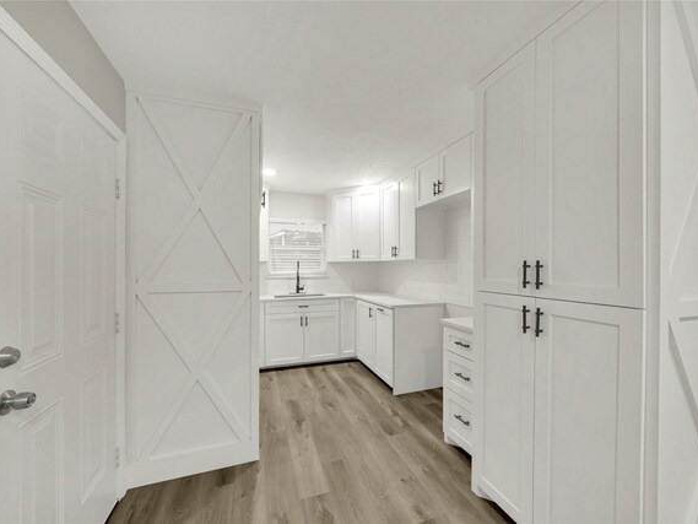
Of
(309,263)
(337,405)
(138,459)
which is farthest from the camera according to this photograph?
(309,263)

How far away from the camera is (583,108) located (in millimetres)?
1230

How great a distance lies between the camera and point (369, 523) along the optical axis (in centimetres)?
163

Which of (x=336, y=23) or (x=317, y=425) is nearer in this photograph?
(x=336, y=23)

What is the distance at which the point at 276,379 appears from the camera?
3.63 meters

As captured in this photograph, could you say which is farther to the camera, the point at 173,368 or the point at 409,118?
the point at 409,118

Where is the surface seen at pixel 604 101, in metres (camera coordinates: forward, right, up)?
(1.16, 0.95, 0.60)

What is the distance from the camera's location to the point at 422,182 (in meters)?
3.21

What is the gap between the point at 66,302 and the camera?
1281 mm

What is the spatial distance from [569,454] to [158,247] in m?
2.37

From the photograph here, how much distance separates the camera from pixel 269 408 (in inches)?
115

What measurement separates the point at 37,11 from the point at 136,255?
1.17 metres

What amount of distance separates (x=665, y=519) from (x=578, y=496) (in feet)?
0.83

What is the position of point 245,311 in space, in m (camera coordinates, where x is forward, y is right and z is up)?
(2.11, -0.70, -0.34)

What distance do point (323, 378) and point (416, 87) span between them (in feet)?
10.1

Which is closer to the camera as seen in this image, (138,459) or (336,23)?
(336,23)

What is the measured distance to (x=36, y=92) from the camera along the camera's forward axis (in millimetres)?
1091

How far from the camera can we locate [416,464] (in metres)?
2.11

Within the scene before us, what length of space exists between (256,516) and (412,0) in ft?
8.51

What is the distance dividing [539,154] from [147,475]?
281 centimetres

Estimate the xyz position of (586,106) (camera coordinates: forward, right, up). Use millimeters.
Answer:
(1214, 934, 611)

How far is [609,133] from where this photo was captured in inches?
45.0

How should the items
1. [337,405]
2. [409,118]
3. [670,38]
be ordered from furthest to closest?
[337,405] > [409,118] > [670,38]
